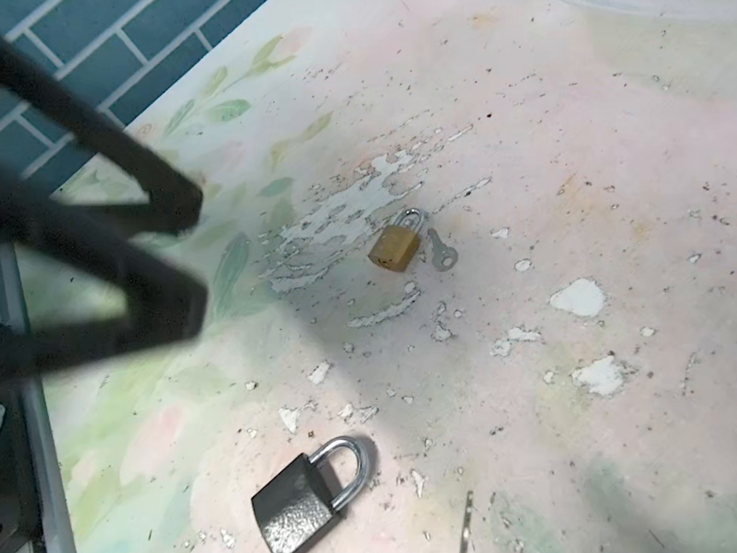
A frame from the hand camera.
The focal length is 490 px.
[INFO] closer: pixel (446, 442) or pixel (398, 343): Pixel (446, 442).
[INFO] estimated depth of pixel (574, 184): 0.23 metres.
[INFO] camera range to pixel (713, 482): 0.14 metres.
